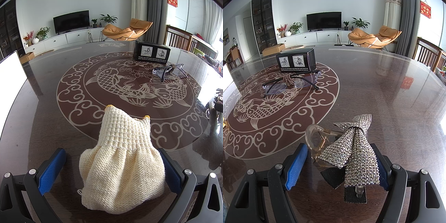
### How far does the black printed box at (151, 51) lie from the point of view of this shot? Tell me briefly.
It's 24.4 cm away.

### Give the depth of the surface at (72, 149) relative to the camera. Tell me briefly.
Approximately 11.4 cm.

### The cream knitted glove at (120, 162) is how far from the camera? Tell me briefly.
7.1 cm.

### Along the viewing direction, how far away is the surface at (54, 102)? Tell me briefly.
About 16.5 cm.

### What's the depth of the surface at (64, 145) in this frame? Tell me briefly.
The depth is 11.7 cm.

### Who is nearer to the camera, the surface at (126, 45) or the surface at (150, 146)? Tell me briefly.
The surface at (150, 146) is closer.

